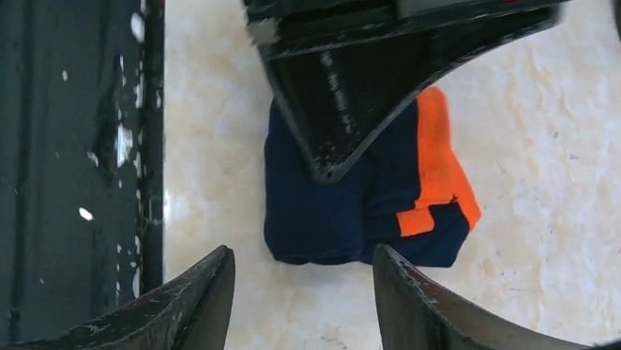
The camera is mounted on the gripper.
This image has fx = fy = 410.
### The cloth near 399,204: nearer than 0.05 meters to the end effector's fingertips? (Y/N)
N

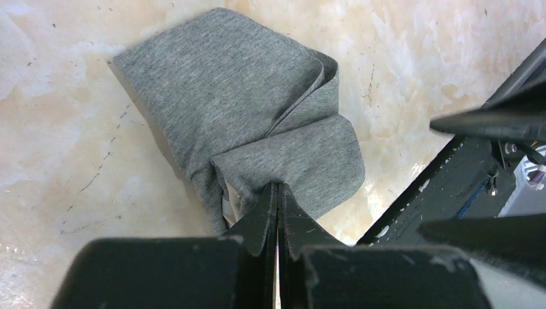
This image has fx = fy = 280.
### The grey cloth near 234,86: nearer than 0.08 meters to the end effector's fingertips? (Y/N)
Y

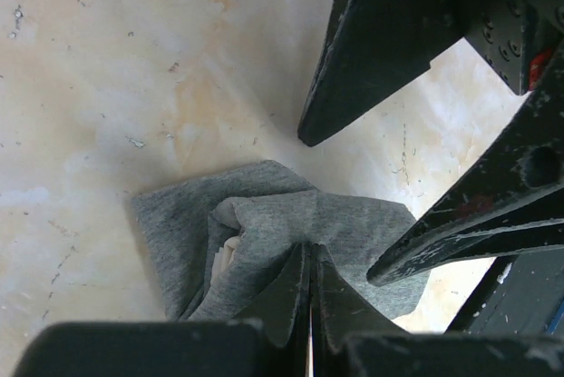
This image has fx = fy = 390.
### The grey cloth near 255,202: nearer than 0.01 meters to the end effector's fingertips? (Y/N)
N

